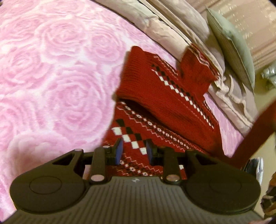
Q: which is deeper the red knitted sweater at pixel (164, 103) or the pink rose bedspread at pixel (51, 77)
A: The red knitted sweater
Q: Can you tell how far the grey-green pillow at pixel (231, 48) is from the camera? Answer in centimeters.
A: Approx. 37.0 cm
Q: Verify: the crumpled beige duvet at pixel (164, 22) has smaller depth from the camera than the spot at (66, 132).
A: No
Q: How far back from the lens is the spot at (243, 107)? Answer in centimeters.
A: Approx. 53.2 cm
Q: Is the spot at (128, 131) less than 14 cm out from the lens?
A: No
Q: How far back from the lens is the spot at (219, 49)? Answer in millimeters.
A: Approx. 411 mm
